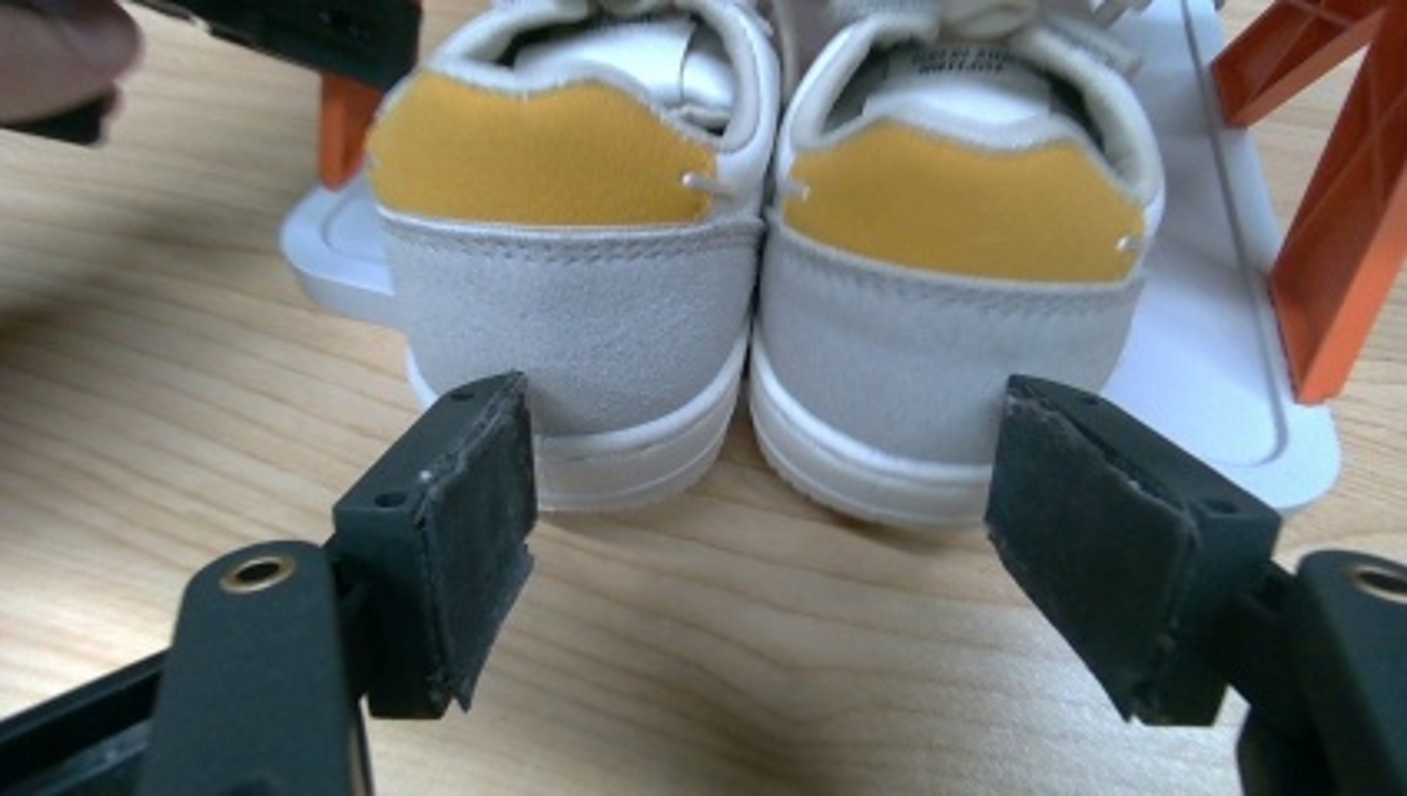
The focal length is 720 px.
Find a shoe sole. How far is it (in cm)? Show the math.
Location: (907, 492)
Opposite edges: (750, 398), (969, 523)
Apparent span = sqrt((969 - 750)^2 + (523 - 398)^2) = 252 px
Actual span ≈ 3.9 cm
Depth = focal length * actual span / apparent span = 720 * 3.9 / 252 = 11.1 cm
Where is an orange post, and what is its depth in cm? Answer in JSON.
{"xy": [1345, 240], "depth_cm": 14.7}
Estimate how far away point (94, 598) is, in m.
0.13
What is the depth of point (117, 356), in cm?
16.9
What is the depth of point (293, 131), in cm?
22.3
